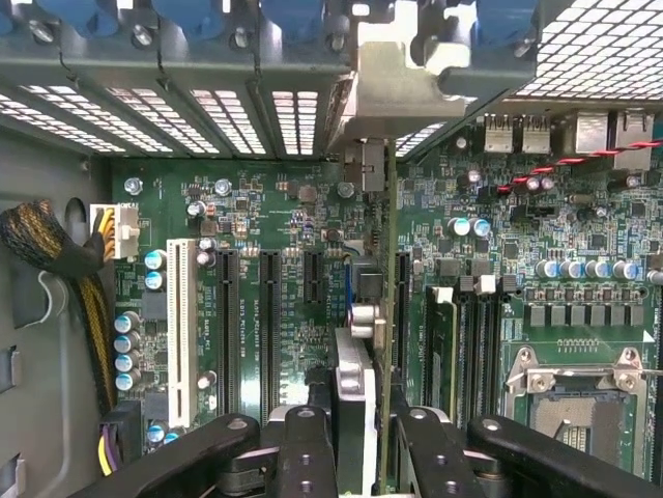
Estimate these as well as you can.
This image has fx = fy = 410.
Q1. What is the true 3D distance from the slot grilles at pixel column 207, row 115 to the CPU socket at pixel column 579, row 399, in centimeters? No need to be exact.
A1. approx. 22 centimeters

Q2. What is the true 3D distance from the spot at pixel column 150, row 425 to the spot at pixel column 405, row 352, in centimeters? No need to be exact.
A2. approx. 13 centimeters

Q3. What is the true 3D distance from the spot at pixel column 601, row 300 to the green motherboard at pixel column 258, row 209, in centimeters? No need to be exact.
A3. approx. 18 centimeters

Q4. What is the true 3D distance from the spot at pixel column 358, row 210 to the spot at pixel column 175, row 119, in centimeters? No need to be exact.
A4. approx. 10 centimeters

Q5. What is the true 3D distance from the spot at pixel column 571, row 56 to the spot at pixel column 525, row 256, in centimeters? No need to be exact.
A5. approx. 10 centimeters

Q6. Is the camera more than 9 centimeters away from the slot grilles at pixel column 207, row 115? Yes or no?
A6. yes

